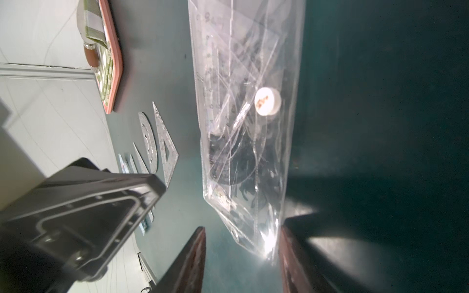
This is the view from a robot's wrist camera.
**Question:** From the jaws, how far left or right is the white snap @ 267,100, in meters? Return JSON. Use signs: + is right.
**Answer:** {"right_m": 0.014}

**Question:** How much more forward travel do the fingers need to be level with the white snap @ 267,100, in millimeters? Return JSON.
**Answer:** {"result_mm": 25}

